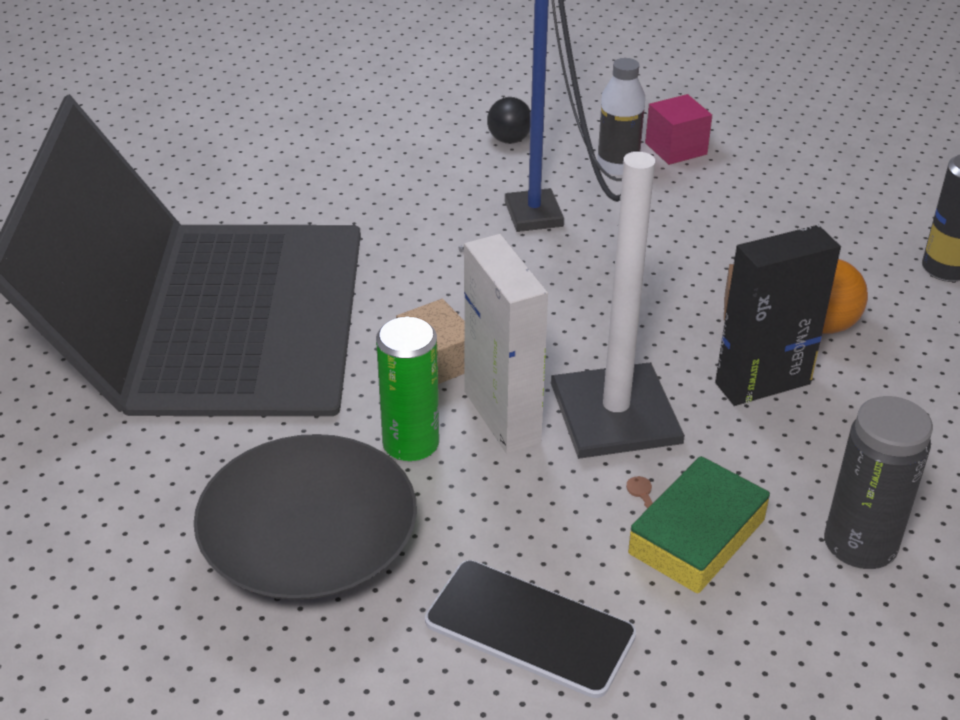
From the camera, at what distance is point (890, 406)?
106.5cm

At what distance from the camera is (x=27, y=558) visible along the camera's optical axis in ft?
3.731

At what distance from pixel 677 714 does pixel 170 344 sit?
0.627 meters

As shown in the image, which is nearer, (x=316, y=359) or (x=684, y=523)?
(x=684, y=523)

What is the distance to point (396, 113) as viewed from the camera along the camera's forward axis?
170.5 cm

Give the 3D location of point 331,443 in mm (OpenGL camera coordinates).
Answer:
(-133, -75, -1196)

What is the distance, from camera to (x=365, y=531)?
1156 mm

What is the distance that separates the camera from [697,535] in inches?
43.81

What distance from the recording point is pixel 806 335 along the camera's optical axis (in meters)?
1.261

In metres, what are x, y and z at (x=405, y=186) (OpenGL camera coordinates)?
(-0.088, 0.205, -1.576)

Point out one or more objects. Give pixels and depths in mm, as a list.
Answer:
- can [408, 389]: 1164 mm
- jar [878, 481]: 1059 mm

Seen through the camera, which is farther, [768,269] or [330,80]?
[330,80]

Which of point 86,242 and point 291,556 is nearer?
point 291,556

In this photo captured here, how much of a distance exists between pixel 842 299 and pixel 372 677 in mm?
606

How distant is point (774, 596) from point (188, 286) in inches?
26.92

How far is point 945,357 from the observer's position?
1.343 metres

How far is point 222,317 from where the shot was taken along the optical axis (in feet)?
4.483

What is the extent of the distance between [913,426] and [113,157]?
0.861m
